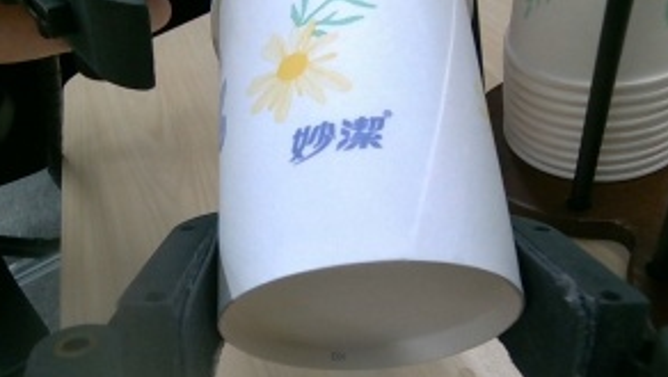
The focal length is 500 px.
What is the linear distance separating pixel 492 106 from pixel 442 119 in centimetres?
19.3

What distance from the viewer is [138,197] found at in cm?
29.0

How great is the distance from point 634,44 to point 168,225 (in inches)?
8.72

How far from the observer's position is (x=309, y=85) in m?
0.07

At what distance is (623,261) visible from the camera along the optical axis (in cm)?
18.5

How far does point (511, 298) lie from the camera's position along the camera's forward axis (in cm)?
7.4

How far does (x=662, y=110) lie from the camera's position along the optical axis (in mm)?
178

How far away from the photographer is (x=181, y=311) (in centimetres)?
6.4

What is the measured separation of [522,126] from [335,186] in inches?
6.49

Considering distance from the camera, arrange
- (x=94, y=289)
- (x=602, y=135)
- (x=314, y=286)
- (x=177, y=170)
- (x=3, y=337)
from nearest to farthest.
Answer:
(x=314, y=286), (x=602, y=135), (x=94, y=289), (x=177, y=170), (x=3, y=337)

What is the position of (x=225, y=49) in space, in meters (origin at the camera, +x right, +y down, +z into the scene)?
(-0.019, -0.024, 0.088)

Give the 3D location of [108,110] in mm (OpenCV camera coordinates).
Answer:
(-173, -59, 379)

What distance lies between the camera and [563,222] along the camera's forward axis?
7.67 inches

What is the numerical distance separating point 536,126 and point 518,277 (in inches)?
5.62

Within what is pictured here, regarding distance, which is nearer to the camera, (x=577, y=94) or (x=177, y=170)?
(x=577, y=94)

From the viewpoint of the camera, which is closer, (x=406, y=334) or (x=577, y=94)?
(x=406, y=334)

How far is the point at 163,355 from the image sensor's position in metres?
0.06

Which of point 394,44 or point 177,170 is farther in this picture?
point 177,170

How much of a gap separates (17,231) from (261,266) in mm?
1548

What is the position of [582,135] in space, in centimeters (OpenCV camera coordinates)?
(8.4, -1.8, 17.3)

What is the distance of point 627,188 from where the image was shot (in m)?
0.20

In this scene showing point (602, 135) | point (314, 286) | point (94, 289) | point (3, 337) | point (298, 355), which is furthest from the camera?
point (3, 337)

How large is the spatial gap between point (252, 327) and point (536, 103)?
15.7cm
